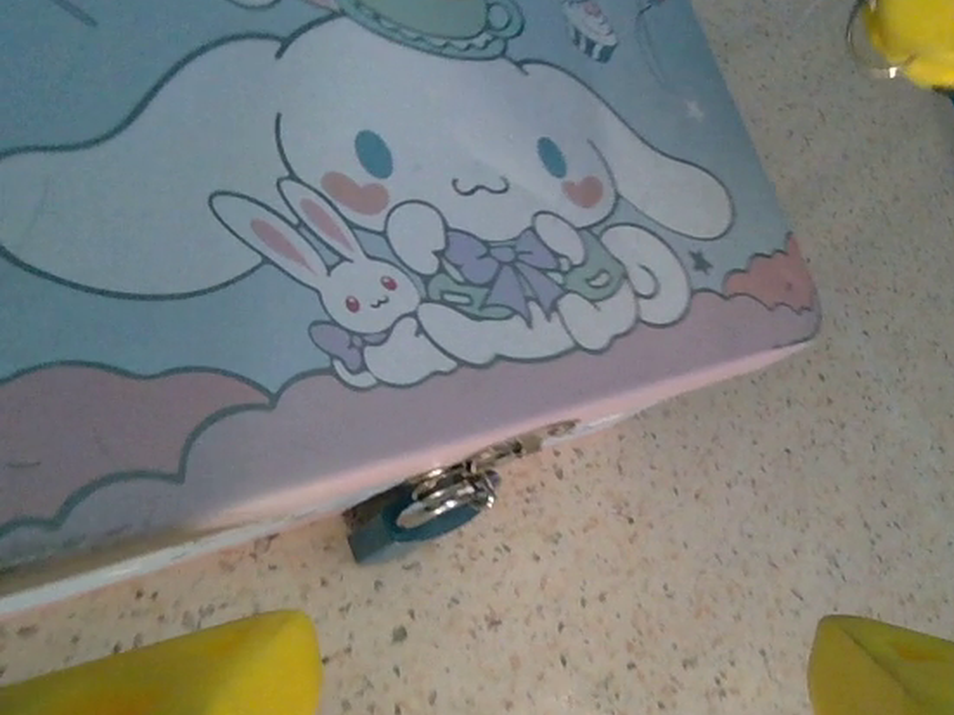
The axial distance from the jaws to the padlock seen at (416, 513) is 37 mm.
The side-to-side move that centers the gripper on the padlock seen at (416, 513) is 28 mm to the left.
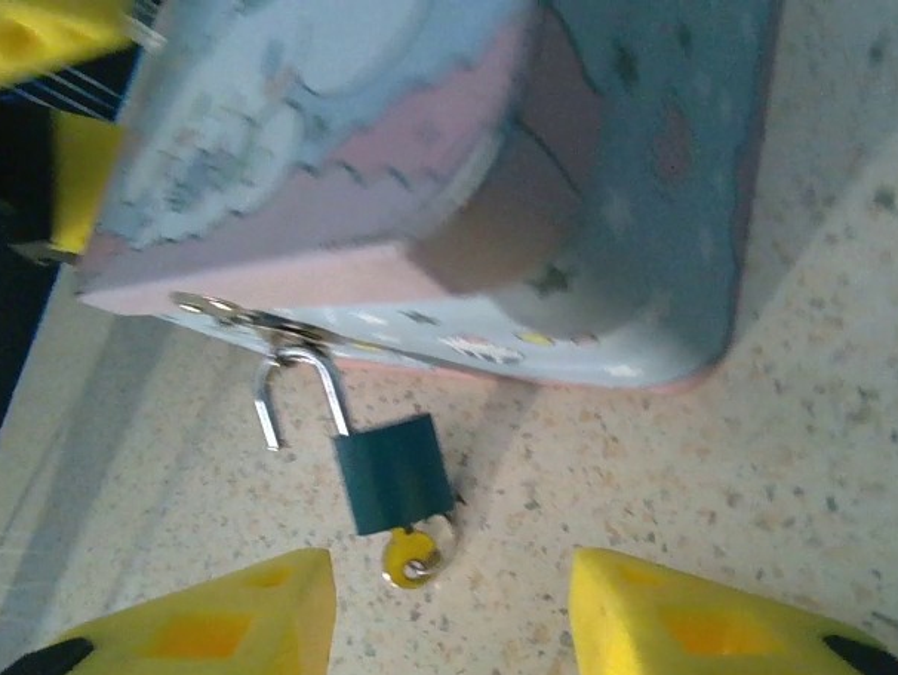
The axial distance from the jaws to the padlock seen at (393, 472) is 39 mm.
The side-to-side move that centers the gripper on the padlock seen at (393, 472) is 13 mm to the left.
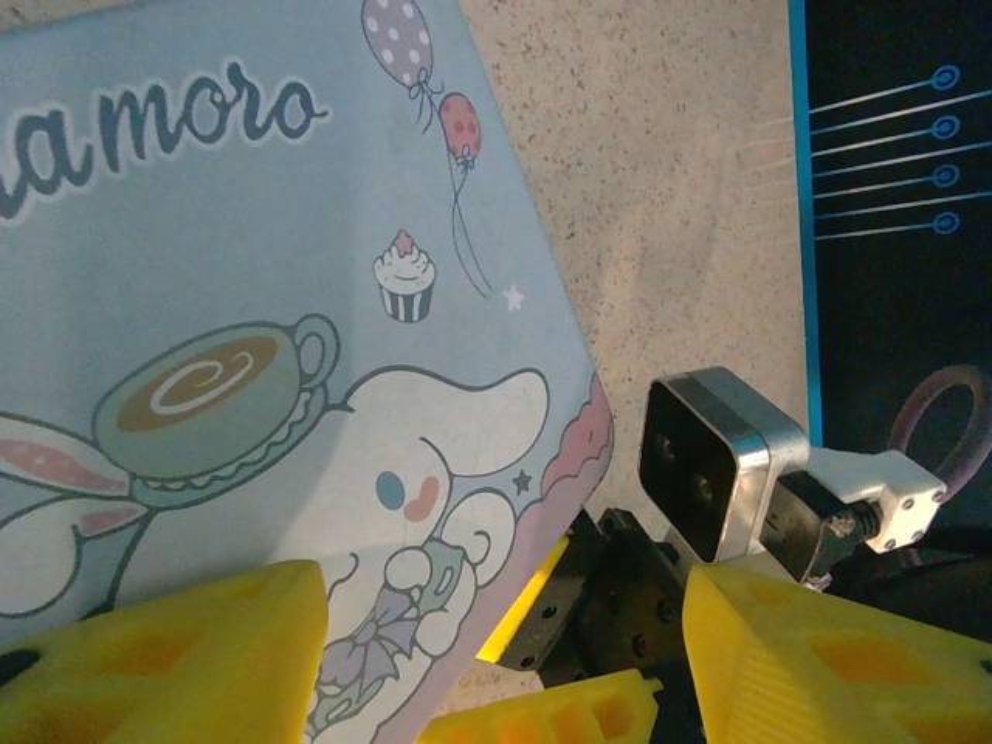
The axial distance from the jaws to the pastel cartoon-printed tin seen at (233, 265) is 18 mm.
The side-to-side move that centers the gripper on the pastel cartoon-printed tin seen at (233, 265) is 40 mm to the left.
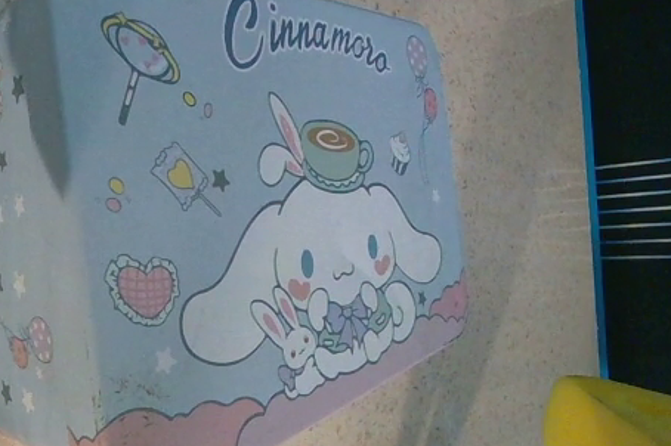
The axial distance from the jaws to the cartoon-printed tin seen at (222, 223) is 59 mm.
The side-to-side move that centers the gripper on the cartoon-printed tin seen at (222, 223) is 10 mm to the left.
